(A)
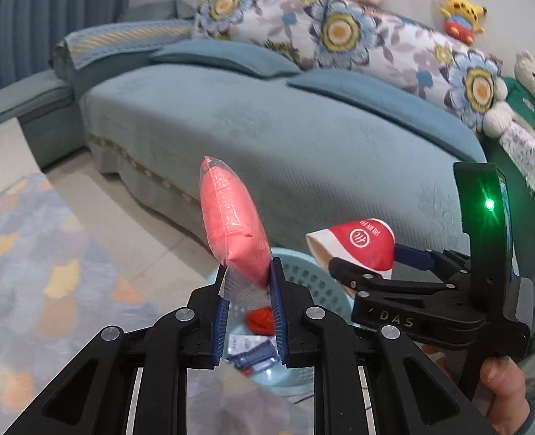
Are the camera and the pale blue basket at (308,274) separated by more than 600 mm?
No
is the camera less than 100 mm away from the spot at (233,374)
No
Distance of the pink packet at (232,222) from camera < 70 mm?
No
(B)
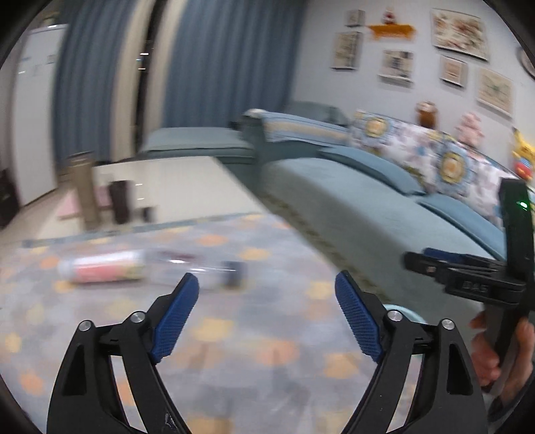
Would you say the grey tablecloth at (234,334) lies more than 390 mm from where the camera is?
No
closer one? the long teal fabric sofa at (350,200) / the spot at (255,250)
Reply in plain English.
Looking at the long teal fabric sofa at (350,200) and the spot at (255,250), what sits nearer the lens is the spot at (255,250).
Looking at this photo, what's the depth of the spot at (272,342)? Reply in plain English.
From the lens, the spot at (272,342) is about 247 mm away.
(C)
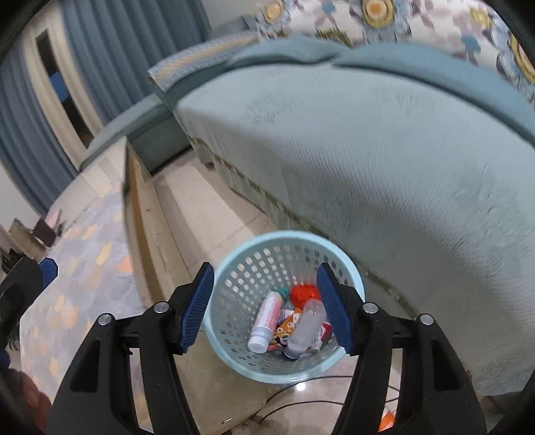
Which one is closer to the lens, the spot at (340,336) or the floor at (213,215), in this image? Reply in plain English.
The spot at (340,336) and the floor at (213,215) differ in depth, and the closer of them is the spot at (340,336).
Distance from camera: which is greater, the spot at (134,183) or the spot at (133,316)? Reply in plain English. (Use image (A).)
Comparing how far the spot at (134,183) and the spot at (133,316) are from the camera, the farther is the spot at (134,183).
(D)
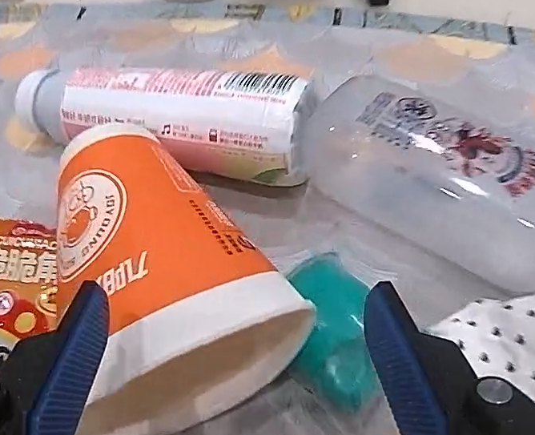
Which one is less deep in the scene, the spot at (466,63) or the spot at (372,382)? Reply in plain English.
Between the spot at (466,63) and the spot at (372,382), the one more in the foreground is the spot at (372,382).
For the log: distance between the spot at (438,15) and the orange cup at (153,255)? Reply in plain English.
The spot at (438,15) and the orange cup at (153,255) are 298 mm apart.
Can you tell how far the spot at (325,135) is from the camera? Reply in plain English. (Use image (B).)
Measured from the camera, the spot at (325,135) is 1236 mm away.
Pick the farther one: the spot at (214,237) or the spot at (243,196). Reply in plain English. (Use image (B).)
Of the spot at (214,237) and the spot at (243,196), the one farther from the camera is the spot at (243,196).
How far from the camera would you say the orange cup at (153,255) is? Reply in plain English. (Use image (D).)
The distance between the lens and the orange cup at (153,255) is 151 mm.
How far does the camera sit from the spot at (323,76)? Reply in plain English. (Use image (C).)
The spot at (323,76) has a depth from the camera of 433 mm.
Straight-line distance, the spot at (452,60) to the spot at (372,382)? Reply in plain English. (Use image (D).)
A straight line from the spot at (452,60) to the spot at (372,382) would be 224 mm long.
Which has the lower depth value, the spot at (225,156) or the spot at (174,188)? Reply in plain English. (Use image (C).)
Of the spot at (225,156) and the spot at (174,188), the one in front from the camera's view is the spot at (225,156).
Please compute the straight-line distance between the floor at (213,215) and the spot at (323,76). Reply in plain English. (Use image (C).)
The straight-line distance between the floor at (213,215) and the spot at (323,76) is 668 mm.
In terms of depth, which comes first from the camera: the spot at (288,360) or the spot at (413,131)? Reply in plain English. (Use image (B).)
Between the spot at (288,360) and the spot at (413,131), the one closer to the camera is the spot at (288,360).
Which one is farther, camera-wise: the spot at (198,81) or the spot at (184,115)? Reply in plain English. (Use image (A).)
Of the spot at (198,81) and the spot at (184,115), the one with the larger depth is the spot at (198,81).
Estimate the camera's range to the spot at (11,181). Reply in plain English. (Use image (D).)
From where the picture was taken, the spot at (11,181) is about 262 mm away.
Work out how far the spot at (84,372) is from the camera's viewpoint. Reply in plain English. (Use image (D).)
The depth of the spot at (84,372) is 96 mm.
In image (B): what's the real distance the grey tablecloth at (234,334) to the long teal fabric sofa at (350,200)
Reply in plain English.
In the real scene, the grey tablecloth at (234,334) and the long teal fabric sofa at (350,200) are separated by 630 mm, point to point.
